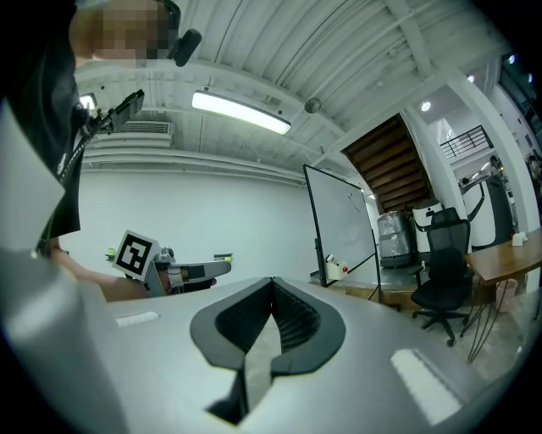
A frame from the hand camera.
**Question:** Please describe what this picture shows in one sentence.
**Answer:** A wide-angle view from a gripper shows an indoor workspace with a person at the left, a whiteboard on a stand, and a black office chair beside a wooden table.

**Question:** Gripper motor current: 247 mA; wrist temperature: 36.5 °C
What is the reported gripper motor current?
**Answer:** 247 mA

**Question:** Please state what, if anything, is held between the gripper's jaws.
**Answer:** Nothing appears to be held.

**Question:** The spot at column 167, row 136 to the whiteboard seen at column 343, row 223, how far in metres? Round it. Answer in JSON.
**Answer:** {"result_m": 2.4}

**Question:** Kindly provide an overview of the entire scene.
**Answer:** The photo shows a bright indoor space with white walls and a white ceiling carrying beams and a long light fixture. A person in dark clothing stands at the left near a device bearing a black-and-white square marker, while dark gripper jaws occupy the foreground. On the right are a whiteboard, a black office chair, a wooden table and a brown staircase-like structure.

